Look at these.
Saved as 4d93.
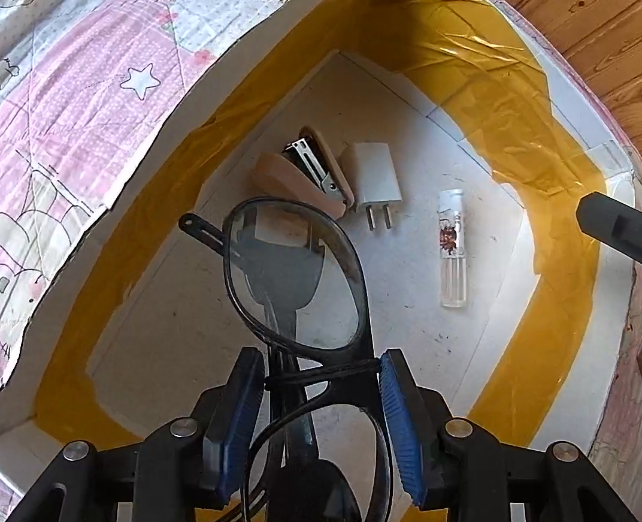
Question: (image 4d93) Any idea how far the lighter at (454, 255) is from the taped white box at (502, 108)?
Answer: 0.116 m.

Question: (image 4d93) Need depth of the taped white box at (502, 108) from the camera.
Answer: 0.228 m.

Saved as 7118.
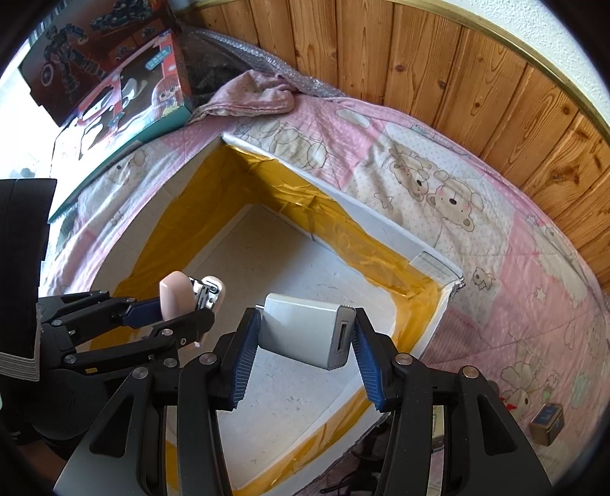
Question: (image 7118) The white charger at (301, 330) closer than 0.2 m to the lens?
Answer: Yes.

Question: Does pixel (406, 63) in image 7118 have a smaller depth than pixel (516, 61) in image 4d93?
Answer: No.

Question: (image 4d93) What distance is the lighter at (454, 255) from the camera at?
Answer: 0.256 m.

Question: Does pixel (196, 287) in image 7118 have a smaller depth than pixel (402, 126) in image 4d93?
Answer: Yes.

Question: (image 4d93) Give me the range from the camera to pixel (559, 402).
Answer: 0.159 m.

